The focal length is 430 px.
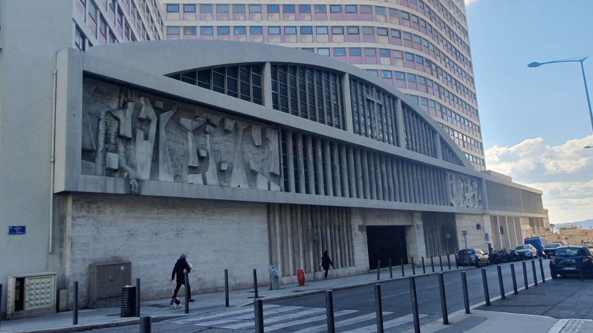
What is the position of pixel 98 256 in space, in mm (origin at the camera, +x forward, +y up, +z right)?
(14066, -2964, -6494)

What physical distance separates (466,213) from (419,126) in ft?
37.3

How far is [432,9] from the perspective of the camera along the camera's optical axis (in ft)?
182

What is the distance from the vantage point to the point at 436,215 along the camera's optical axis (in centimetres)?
3901

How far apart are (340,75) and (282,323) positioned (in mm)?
22257

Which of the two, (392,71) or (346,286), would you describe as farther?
(392,71)

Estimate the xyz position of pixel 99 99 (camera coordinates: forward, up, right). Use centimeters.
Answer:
(1490, 231, -681)

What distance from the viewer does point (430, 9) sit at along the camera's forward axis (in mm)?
54792

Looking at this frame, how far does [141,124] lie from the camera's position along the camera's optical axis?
52.9 ft

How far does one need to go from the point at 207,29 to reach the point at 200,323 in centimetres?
3901

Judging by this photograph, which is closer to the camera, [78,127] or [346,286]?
[78,127]

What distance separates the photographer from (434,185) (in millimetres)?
39741

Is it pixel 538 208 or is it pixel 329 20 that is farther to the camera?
pixel 538 208

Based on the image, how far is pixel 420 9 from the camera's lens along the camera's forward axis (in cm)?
5228

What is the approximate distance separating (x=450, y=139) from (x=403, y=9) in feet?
55.3

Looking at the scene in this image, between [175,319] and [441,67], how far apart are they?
51.4m

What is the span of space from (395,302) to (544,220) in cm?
7733

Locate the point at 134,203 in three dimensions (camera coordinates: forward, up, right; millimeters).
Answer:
(15529, -1345, -5844)

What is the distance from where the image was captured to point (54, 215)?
1335cm

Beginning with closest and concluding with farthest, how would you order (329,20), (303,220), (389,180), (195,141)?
(195,141), (303,220), (389,180), (329,20)

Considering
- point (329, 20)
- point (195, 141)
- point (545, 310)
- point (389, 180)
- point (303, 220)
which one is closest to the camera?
point (545, 310)

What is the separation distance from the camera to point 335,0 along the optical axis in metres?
46.8

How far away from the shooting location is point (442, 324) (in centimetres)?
893
